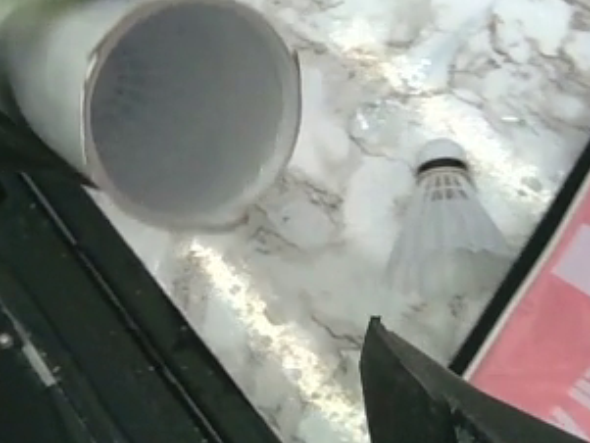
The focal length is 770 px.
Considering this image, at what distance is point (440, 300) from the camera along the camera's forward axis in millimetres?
419

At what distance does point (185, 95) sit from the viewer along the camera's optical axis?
9.68 inches

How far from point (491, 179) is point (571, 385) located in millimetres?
122

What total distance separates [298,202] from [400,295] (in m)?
0.081

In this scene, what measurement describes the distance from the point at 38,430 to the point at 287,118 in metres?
0.343

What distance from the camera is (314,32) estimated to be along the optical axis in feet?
1.553

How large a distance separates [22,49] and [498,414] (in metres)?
0.218

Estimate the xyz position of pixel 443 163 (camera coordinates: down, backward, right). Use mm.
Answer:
(-29, -407, 75)

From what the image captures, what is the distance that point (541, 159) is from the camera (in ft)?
1.359

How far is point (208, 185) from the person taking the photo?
236mm

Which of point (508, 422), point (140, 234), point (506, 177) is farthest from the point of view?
point (140, 234)

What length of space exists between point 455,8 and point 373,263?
0.493ft

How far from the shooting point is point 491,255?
0.415 meters

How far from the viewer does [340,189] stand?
1.475ft

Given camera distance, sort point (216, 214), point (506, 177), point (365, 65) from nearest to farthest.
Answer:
point (216, 214), point (506, 177), point (365, 65)

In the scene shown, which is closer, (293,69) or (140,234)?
(293,69)

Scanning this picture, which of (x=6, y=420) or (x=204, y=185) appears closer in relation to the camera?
(x=204, y=185)

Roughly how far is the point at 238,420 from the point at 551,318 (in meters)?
0.190

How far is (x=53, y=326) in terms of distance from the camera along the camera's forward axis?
50.0 centimetres

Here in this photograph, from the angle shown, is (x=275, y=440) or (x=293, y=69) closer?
(x=293, y=69)

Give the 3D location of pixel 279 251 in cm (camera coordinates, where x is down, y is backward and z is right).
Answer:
(1.8, -45.6, -1.0)

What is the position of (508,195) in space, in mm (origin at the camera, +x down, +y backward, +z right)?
(-14, -417, 111)

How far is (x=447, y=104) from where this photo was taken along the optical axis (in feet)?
1.434
